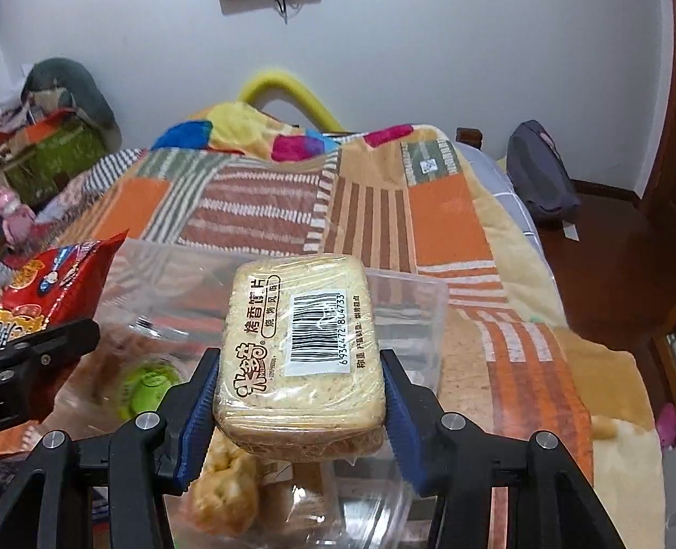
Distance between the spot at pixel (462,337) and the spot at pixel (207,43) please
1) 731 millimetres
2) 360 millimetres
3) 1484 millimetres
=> 3
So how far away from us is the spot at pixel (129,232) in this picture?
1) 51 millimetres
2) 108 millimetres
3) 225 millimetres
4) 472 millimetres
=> 4
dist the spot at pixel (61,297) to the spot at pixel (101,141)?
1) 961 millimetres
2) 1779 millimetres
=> 2
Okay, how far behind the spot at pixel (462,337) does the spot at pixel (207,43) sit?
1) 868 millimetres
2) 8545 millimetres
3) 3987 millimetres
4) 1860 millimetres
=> 1
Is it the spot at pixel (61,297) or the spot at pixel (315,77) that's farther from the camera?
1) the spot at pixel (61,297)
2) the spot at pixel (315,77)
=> 2
